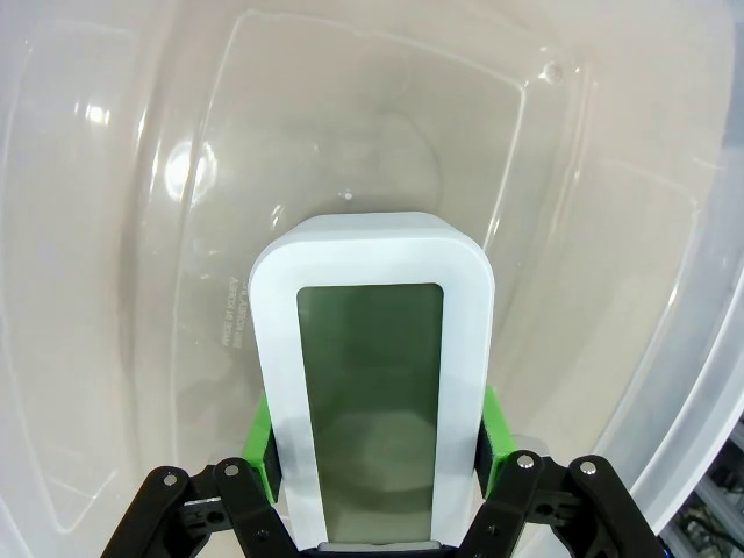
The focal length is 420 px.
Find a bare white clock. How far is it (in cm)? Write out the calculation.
Location: (372, 366)
Endpoints: (265, 382), (485, 377)
Span in the image = √((485 − 265)² + (382 − 377)²) = 220 px
True span ≈ 6.0 cm
Distance = focal length × true span ÷ span in the image = 420 × 6.0 ÷ 220 = 11.5 cm
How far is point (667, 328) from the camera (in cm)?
19.0
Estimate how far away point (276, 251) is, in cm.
10.1
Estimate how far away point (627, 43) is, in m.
0.139
